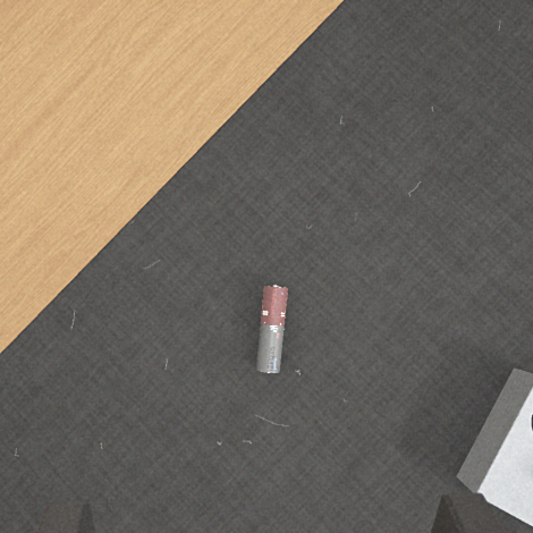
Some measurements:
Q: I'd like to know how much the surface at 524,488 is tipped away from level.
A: 0°
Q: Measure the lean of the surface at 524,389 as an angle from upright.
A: 1°
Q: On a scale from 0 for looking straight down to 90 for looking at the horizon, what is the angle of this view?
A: 3°
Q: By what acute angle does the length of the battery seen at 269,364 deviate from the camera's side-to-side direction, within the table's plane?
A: 84°
